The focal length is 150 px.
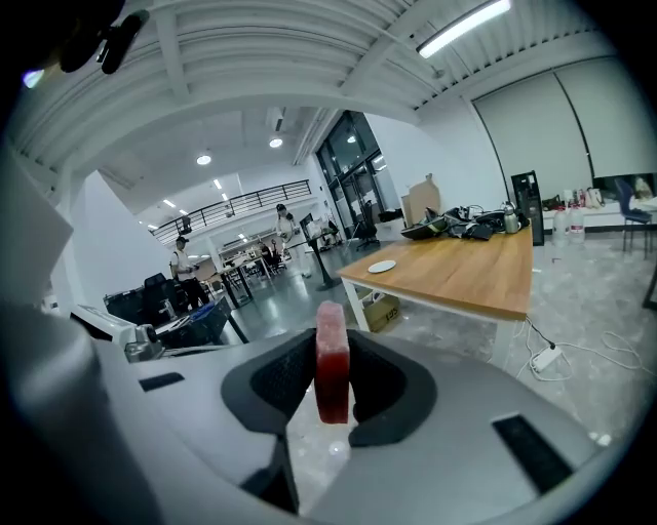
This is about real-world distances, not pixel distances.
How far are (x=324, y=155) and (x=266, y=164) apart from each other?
256.9cm

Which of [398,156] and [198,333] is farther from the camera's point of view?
[398,156]

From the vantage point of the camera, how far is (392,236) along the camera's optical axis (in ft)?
12.864

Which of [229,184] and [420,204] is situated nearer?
[420,204]

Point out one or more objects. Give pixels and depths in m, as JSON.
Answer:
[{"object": "wooden table", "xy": [462, 272], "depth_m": 0.478}, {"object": "small white plate", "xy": [381, 266], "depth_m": 0.865}]

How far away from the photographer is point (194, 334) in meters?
0.666

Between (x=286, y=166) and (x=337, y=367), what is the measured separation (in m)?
7.874

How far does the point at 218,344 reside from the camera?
0.733 meters

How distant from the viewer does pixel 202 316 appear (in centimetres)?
73.0

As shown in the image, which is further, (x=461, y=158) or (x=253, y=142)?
(x=253, y=142)

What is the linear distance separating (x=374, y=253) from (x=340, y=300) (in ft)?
2.836

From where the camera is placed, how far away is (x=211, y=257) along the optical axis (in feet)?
17.342

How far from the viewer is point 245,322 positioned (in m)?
2.102

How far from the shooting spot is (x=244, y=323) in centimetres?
207.8

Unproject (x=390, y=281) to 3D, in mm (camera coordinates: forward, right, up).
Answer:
(647, 261, -105)

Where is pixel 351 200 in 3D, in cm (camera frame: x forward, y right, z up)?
(579.7, 81.0, 221.7)

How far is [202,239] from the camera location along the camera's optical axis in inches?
203.96

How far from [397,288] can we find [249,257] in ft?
16.769
